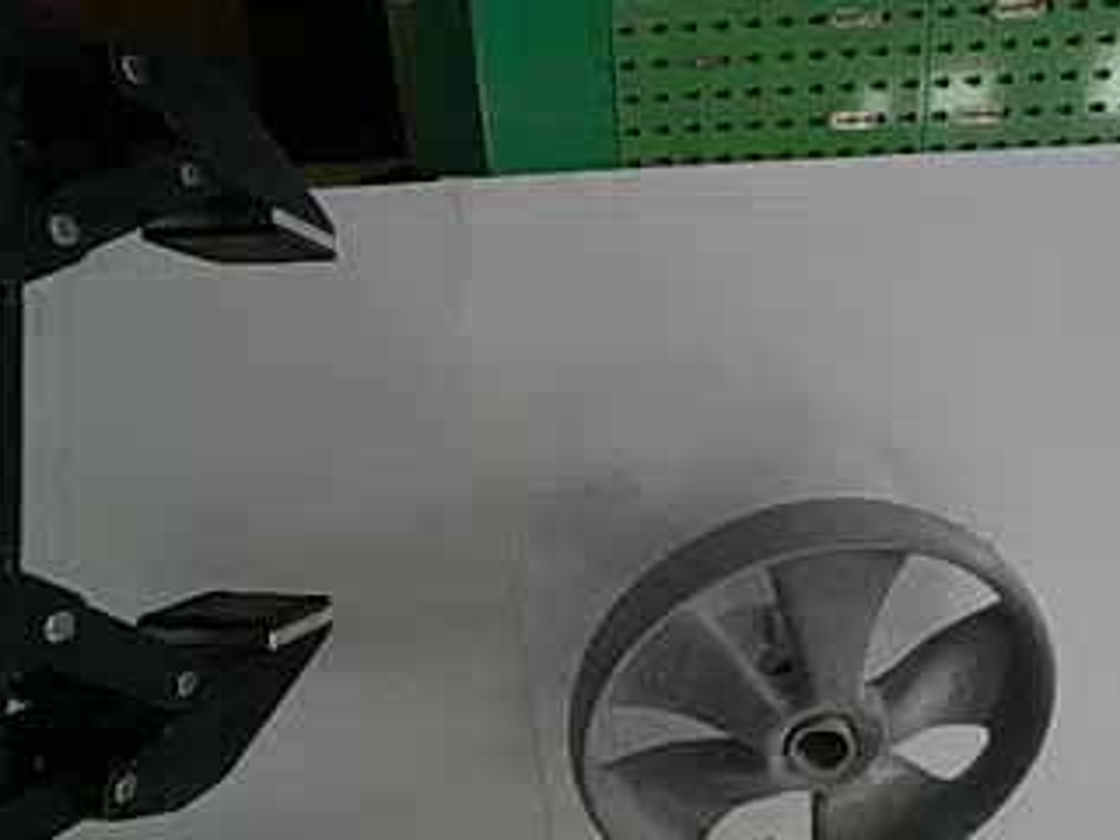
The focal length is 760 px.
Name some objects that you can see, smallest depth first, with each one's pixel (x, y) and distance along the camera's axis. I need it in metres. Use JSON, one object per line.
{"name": "gray metal wheel", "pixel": [796, 715], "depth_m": 0.419}
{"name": "green perforated metal panel", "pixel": [995, 68], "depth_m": 0.754}
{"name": "green perforated metal panel", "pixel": [698, 82], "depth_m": 0.774}

